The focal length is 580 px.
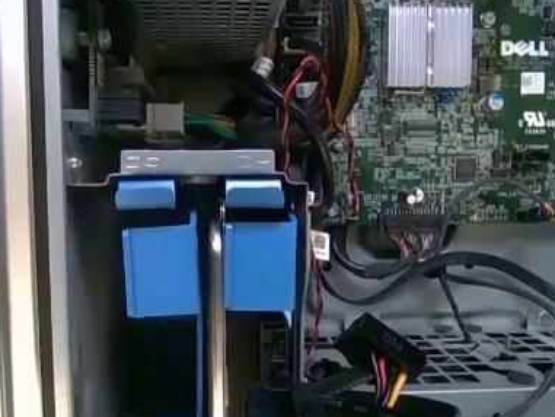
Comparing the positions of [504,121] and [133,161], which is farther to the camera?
[504,121]

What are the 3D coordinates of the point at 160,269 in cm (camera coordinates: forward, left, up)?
(16.5, 3.4, -1.8)

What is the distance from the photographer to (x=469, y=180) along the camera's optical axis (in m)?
0.315

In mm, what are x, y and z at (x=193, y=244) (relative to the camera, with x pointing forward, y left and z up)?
(166, 25, -10)

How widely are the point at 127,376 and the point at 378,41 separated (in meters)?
0.211

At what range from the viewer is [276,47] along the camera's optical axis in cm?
29.8

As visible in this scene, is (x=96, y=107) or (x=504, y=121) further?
(x=504, y=121)

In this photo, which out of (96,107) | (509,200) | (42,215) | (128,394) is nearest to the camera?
(42,215)

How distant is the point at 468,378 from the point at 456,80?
0.150m

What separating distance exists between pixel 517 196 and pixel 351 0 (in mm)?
152

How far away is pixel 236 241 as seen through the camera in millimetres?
167

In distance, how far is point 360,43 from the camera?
240 mm

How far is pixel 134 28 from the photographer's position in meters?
0.194

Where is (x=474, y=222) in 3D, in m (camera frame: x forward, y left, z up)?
(0.319, -0.106, -0.008)

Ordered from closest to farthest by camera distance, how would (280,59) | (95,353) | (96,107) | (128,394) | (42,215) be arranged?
(42,215) < (96,107) < (95,353) < (128,394) < (280,59)

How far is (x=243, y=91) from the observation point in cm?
29.3

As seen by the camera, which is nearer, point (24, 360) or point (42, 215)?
point (42, 215)

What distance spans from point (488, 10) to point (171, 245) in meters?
0.232

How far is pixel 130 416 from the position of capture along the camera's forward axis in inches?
10.18

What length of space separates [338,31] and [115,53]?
0.308 ft

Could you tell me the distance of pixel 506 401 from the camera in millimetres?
240

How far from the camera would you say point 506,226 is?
1.081 ft

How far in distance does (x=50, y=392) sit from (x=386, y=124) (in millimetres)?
217
